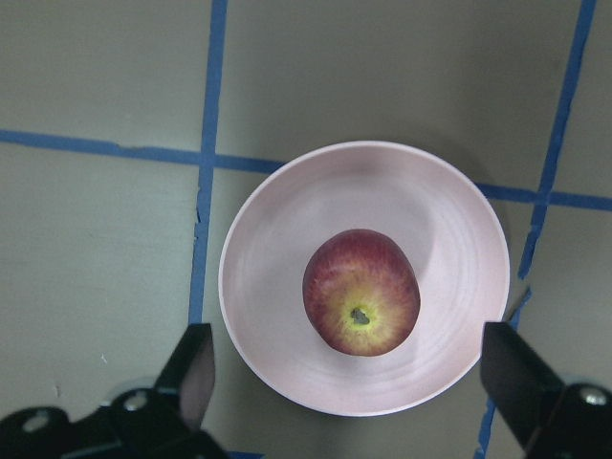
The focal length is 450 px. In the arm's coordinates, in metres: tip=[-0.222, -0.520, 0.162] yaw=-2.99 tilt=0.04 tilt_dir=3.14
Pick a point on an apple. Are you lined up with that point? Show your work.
Apple: pixel (360, 287)
Going straight down, the gripper lands at: (330, 254)
Gap right in the picture ≈ 0.016 m
Gap up in the picture ≈ -0.016 m
Picture right, in the arm's axes = (cos(yaw), sin(yaw)) = (cos(-2.99), sin(-2.99)) = (-0.989, -0.151)
Picture up, in the arm's axes = (-sin(yaw), cos(yaw)) = (0.151, -0.989)
Move = gap right · picture right + gap up · picture up = 0.016 · (-0.989, -0.151) + (-0.016) · (0.151, -0.989) = (-0.018, 0.013) m
New position = tip + move = (-0.222, -0.520) + (-0.018, 0.013) = (-0.240, -0.507) m
Distance to move = √((-0.018)² + 0.013²) = 0.022 m
Lined up (within 0.02 m)? 0.022 ≥ 0.02, so no
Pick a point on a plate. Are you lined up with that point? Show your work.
Plate: pixel (389, 188)
Going straight down, the gripper lands at: (330, 254)
Gap right in the picture ≈ 0.044 m
Gap up in the picture ≈ 0.032 m
Picture right, in the arm's axes = (cos(yaw), sin(yaw)) = (cos(-2.99), sin(-2.99)) = (-0.989, -0.151)
Picture up, in the arm's axes = (-sin(yaw), cos(yaw)) = (0.151, -0.989)
Move = gap right · picture right + gap up · picture up = 0.044 · (-0.989, -0.151) + 0.032 · (0.151, -0.989) = (-0.039, -0.038) m
New position = tip + move = (-0.222, -0.520) + (-0.039, -0.038) = (-0.261, -0.558) m
Distance to move = √((-0.039)² + (-0.038)²) = 0.054 m
Lined up (within 0.02 m)? 0.054 ≥ 0.02, so no
